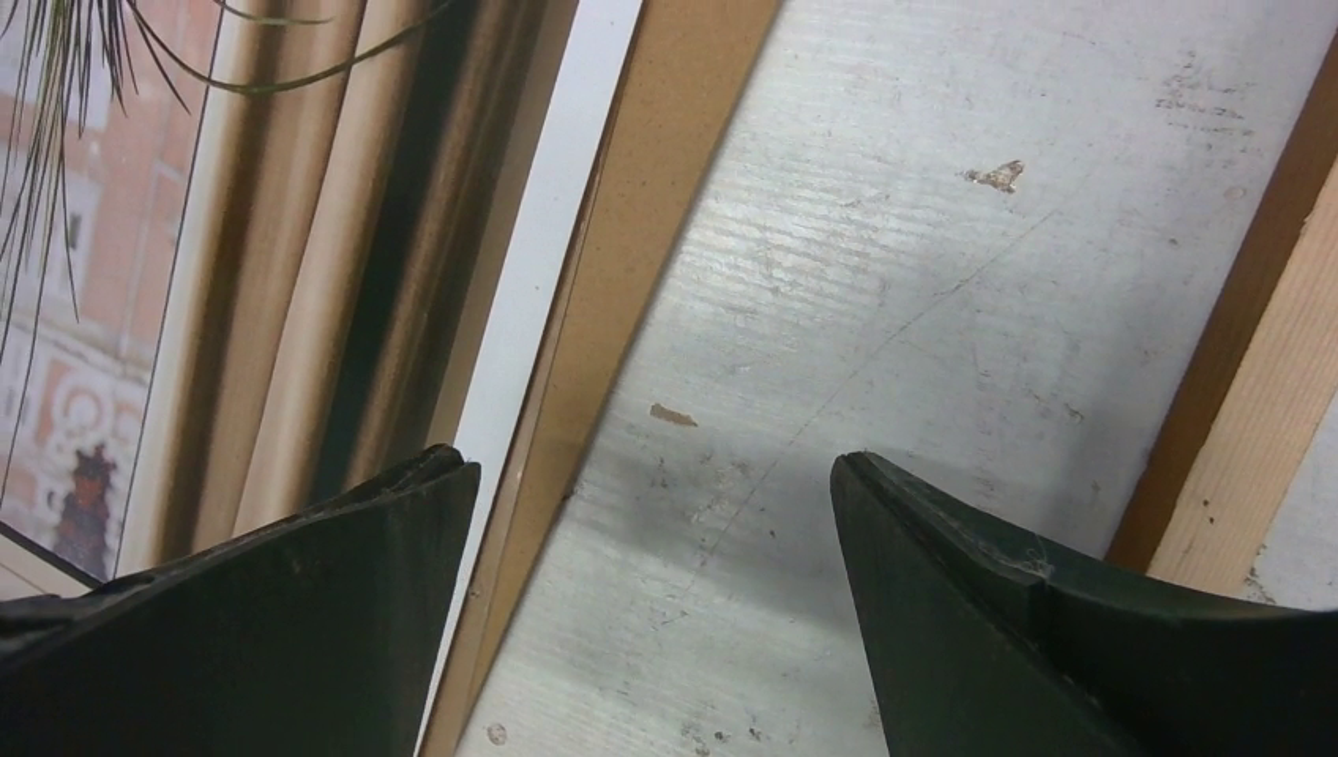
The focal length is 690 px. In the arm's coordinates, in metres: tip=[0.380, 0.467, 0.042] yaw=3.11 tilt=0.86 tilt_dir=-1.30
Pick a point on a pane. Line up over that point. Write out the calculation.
Pane: pixel (76, 363)
Where the gripper would land: (684, 443)
Offset right in the picture ≈ -0.218 m
Offset up in the picture ≈ 0.017 m
Picture right, in the arm's axes = (cos(yaw), sin(yaw)) = (cos(3.11), sin(3.11)) = (-1.000, 0.032)
Picture up, in the arm's axes = (-sin(yaw), cos(yaw)) = (-0.032, -1.000)
Move = offset right × picture right + offset up × picture up = -0.218 × (-1.000, 0.032) + 0.017 × (-0.032, -1.000) = (0.217, -0.024) m
Target = tip + move = (0.380, 0.467) + (0.217, -0.024) = (0.597, 0.443) m
Distance to move = √(0.217² + (-0.024)²) = 0.218 m
Lined up already (within 0.02 m)? 0.218 ≥ 0.02, so no
